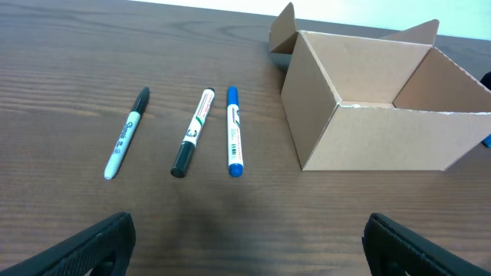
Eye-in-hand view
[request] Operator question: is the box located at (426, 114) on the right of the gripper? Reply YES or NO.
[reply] YES.
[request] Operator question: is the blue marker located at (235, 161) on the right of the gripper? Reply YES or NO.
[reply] NO.
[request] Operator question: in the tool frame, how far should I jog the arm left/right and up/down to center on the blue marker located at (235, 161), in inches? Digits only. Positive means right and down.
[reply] (-0.4, 2.5)
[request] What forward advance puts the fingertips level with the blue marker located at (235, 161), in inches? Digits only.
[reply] 6.0
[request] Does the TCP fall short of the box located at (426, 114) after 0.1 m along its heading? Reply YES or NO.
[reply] YES.
